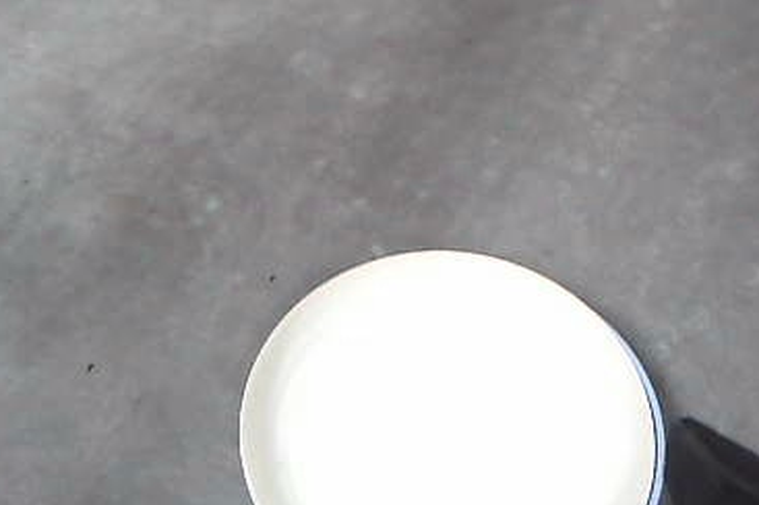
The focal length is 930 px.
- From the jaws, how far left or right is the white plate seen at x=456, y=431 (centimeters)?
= 6.9 right
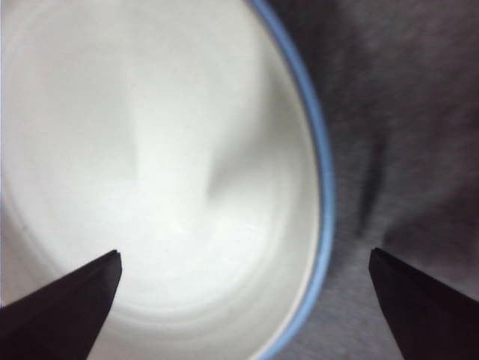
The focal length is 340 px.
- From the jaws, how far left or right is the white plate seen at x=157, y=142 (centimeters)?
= 4.4 left
